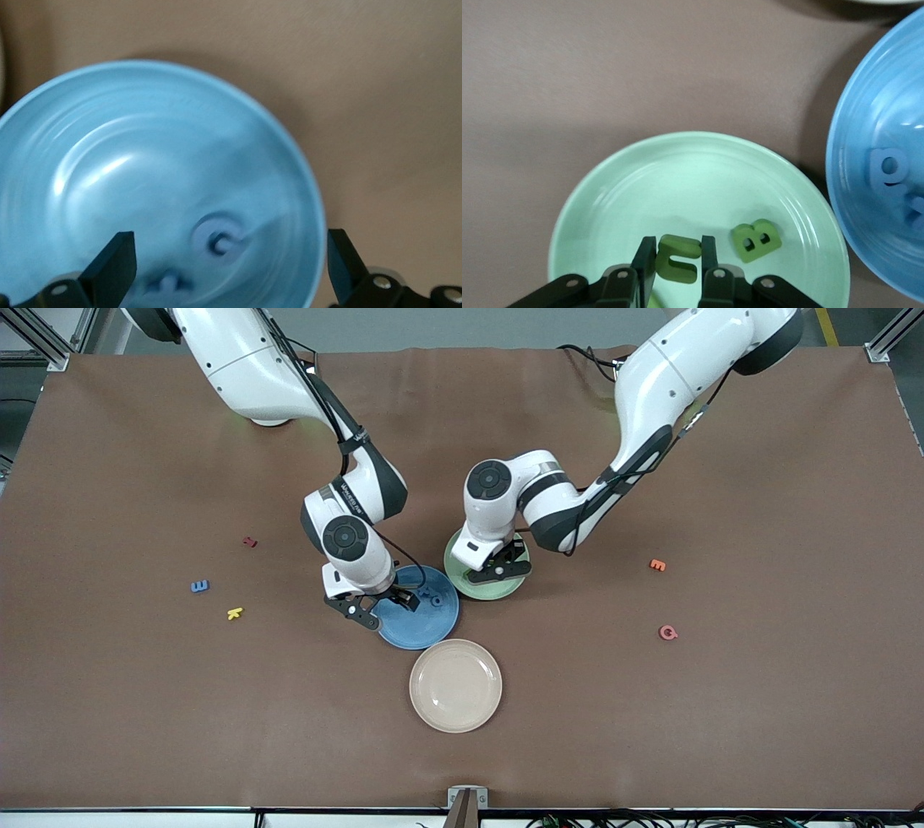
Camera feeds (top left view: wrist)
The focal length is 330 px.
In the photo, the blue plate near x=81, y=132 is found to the left of the gripper.
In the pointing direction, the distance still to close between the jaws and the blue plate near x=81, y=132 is 3.2 cm.
